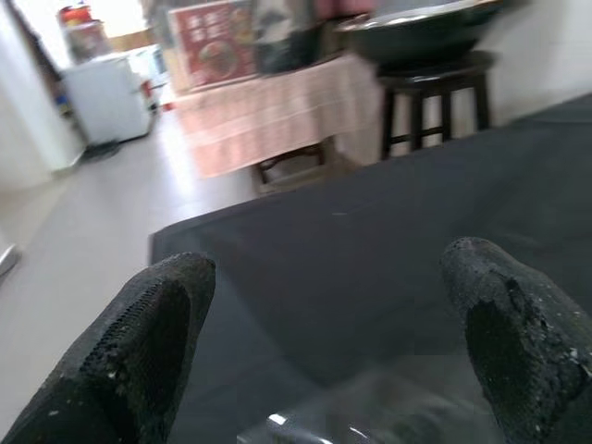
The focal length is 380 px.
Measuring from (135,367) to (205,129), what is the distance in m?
0.94

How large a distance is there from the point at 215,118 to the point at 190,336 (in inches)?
36.27

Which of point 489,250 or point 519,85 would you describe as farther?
point 519,85

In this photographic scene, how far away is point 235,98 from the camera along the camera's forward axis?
93.3cm

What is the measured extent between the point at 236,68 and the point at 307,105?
0.20m

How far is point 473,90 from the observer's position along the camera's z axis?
0.81 metres

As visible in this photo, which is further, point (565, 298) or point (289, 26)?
point (289, 26)

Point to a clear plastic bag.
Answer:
[370, 407]

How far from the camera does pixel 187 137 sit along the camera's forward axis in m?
0.95

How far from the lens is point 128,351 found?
0.204 feet

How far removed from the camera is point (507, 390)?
0.07 metres

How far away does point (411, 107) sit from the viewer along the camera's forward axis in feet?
2.65

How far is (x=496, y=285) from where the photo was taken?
0.247ft

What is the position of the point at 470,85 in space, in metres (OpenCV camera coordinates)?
(0.369, -0.278, 0.792)

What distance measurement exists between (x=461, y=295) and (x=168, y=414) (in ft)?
0.22

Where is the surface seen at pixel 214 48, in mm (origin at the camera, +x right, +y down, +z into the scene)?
(-196, -403, 897)

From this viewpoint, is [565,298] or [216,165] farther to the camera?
[216,165]

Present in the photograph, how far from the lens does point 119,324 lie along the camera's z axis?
6.5 centimetres
